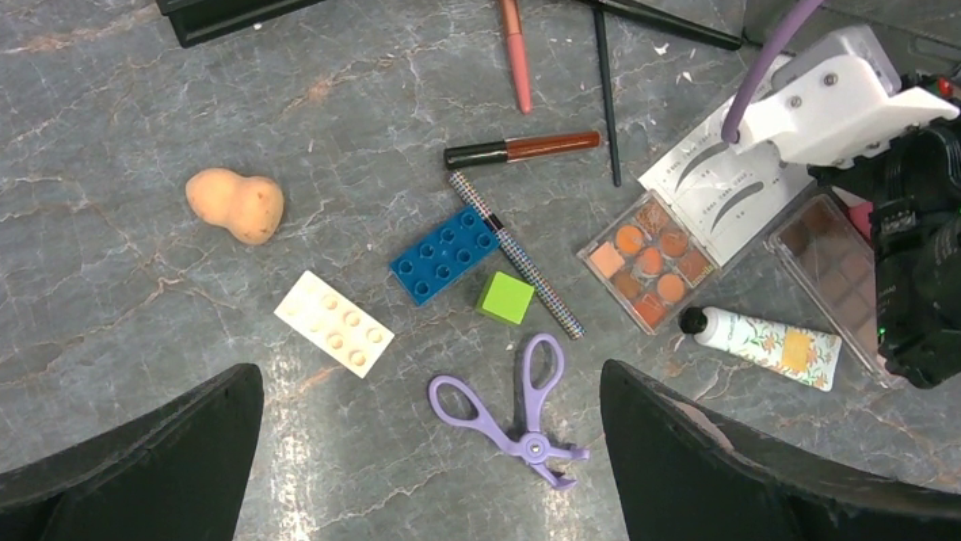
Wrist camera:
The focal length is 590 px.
Putting the cream tube and the purple curler in a lunchbox without changing their sideways order in the image, on which side does the cream tube end up: right or left?
Answer: Right
If the purple curler were shoved sideways into the cream tube, which side of the purple curler would take the hit, left or right, as the camera sees it?
Answer: Right
If the items were numbered upward starting from the bottom of the picture, which of the cream tube or the lip gloss gets the smaller number?
Answer: The cream tube
Which half of the photo would you search to find the orange eyeshadow palette, right or left?
Answer: Right
Suppose the lip gloss slid a tiny bit right within the picture. Would its on-screen distance from the white lash card at <735, 183> grow?
Answer: No
If a scanner read this picture from top to bottom, which of the orange eyeshadow palette or the cream tube would get scanned last?
Answer: The cream tube
